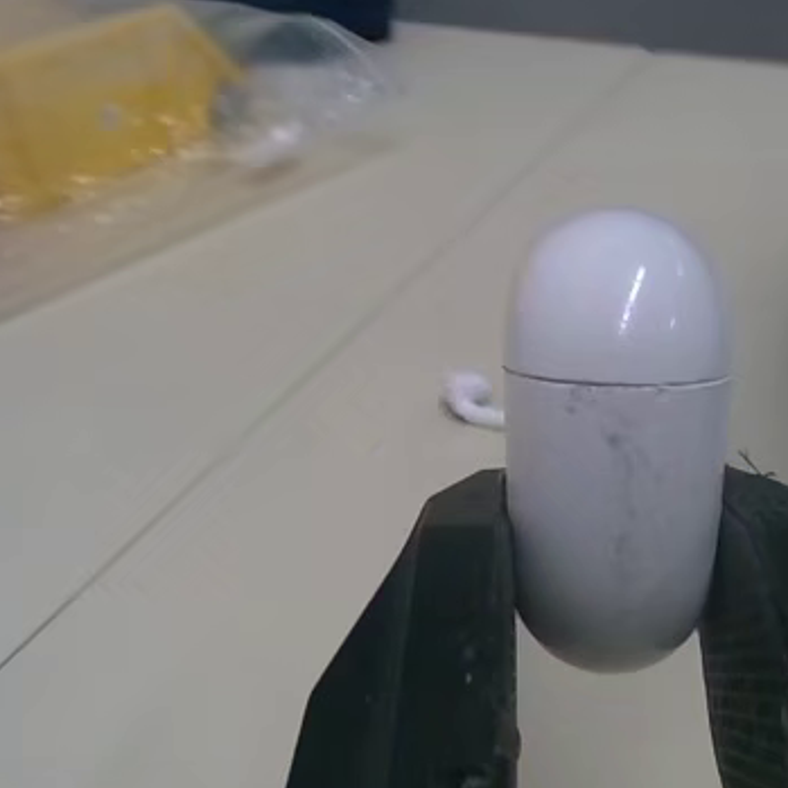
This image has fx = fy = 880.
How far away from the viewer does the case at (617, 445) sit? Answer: Roughly 7.4 cm from the viewpoint.
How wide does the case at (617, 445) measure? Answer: 2.0 cm wide.
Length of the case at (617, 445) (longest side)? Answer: I'd guess 4.1 cm.
